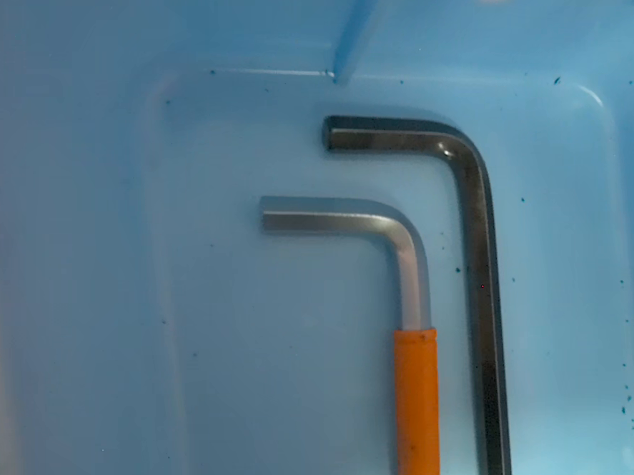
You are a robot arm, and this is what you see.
### How far from pixel (x=565, y=216) is pixel (x=546, y=81)? Measure in mm. Roughly is fine. Don't use digits.
forty millimetres

### Can you tell how far pixel (x=528, y=145) is from the camera? Measure in mm. Roughly is fine. Don't use digits.
one hundred thirty-eight millimetres

### Say the depth of pixel (x=565, y=216). Measure in mm. Roughly is fine. Don't use digits.
one hundred thirty-eight millimetres

### Work out how far pixel (x=392, y=438) is from the camera's viewpoint. Measure in mm. Roughly is fine. Don't use digits.
one hundred twenty-six millimetres

### I need to know: is pixel (x=546, y=81) over 60 millimetres from the camera?
yes

